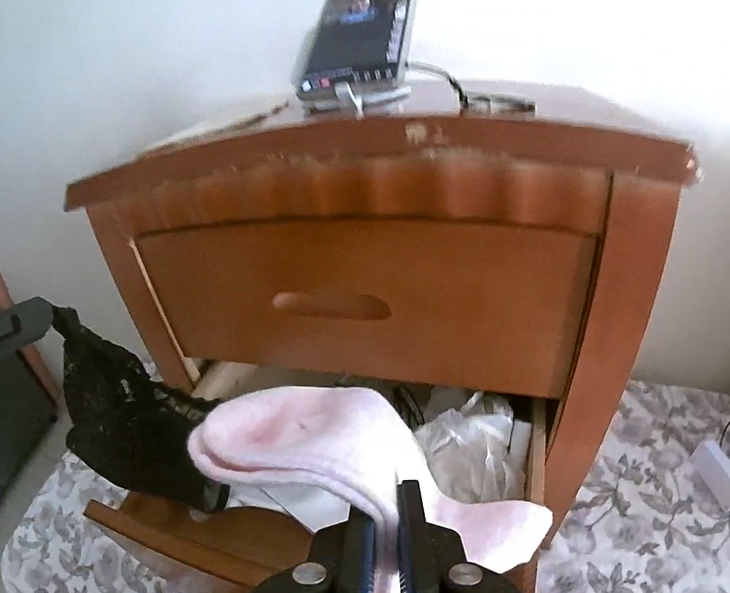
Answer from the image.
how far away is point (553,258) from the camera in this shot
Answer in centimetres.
The z-distance from the camera to point (553,258) is 25.7 centimeters.

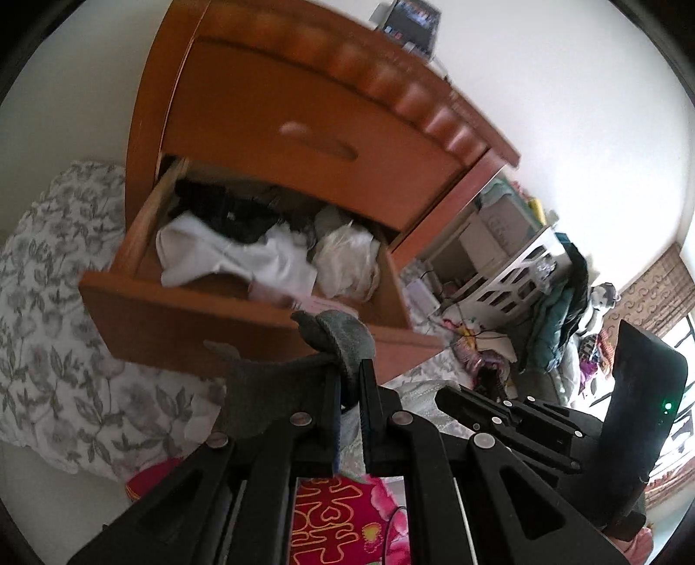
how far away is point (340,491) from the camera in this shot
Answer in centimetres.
The z-distance from the camera to point (340,491) is 24.1 centimeters.

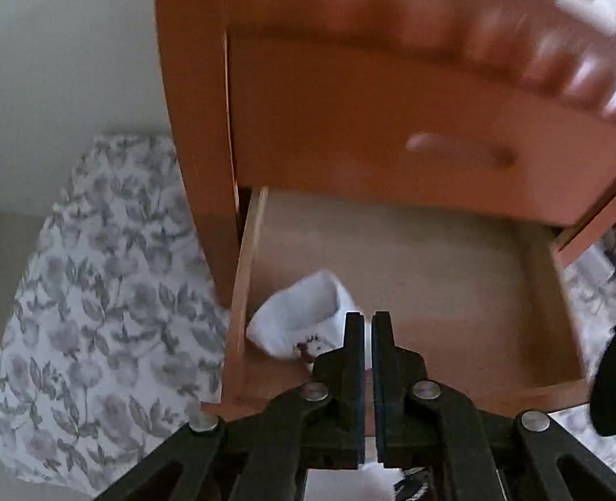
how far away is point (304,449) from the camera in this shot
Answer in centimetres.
The z-distance from the camera to point (304,449) is 7.2 centimeters.

